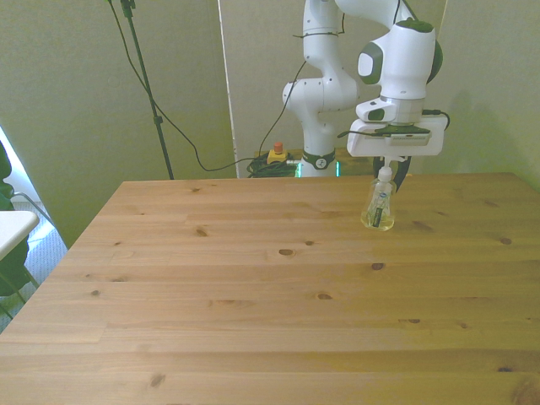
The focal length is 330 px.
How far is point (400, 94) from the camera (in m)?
0.634
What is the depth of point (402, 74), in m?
0.618
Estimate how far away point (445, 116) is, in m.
0.687
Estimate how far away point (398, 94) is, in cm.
63.5
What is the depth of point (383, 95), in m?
0.665
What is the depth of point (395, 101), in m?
0.643
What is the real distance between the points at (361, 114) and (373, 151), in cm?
9.0
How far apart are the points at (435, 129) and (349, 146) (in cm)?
17.6
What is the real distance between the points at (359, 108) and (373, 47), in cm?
12.1
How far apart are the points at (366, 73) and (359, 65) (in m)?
0.045
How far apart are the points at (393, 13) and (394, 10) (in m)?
0.005
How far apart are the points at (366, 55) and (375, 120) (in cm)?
13.8
